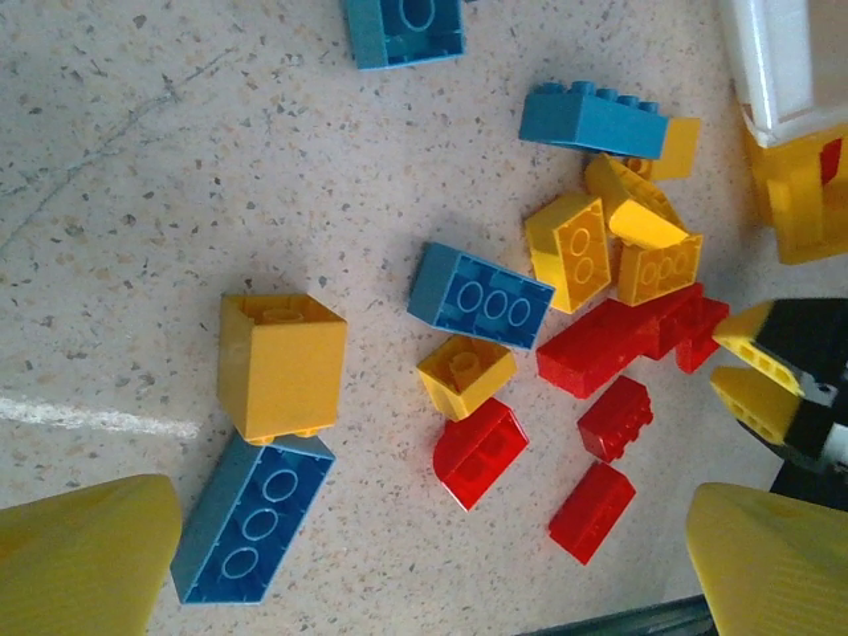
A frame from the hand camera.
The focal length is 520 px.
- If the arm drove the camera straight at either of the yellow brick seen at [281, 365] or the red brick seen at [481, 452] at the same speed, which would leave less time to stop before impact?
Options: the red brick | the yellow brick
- the yellow brick
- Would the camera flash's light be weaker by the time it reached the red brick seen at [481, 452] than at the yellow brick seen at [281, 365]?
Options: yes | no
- yes
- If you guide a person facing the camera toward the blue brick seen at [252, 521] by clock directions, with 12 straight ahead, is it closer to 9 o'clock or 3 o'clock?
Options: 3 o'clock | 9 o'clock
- 3 o'clock
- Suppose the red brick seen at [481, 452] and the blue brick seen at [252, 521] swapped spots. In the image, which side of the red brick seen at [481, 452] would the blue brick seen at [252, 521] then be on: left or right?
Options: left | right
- right
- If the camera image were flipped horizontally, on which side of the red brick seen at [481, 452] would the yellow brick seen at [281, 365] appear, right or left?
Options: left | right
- right
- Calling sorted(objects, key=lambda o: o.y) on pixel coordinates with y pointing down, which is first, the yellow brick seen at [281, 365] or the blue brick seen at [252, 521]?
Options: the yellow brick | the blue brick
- the yellow brick
